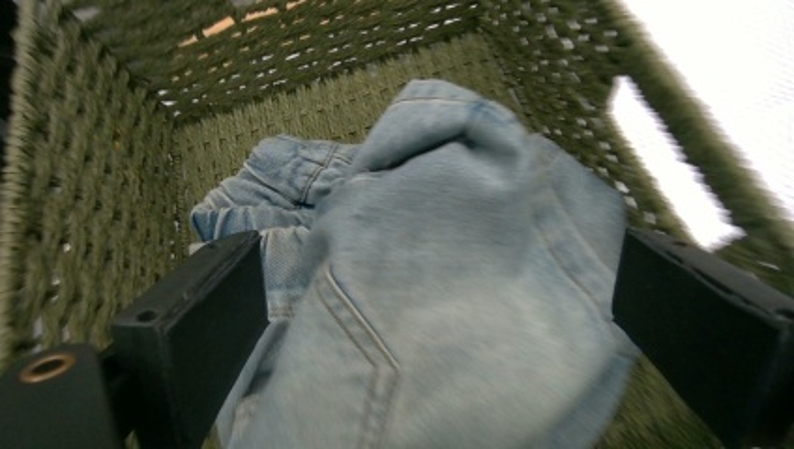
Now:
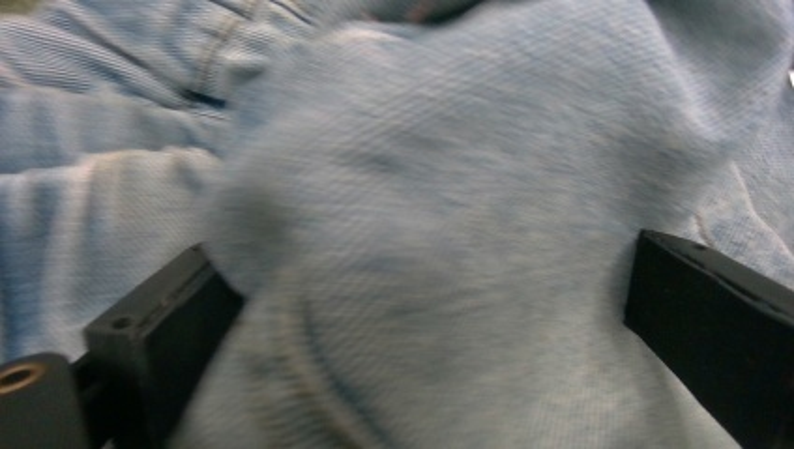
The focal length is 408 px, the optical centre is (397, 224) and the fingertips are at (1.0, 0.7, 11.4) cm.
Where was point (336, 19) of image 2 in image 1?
[355, 171]
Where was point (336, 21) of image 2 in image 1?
[354, 172]
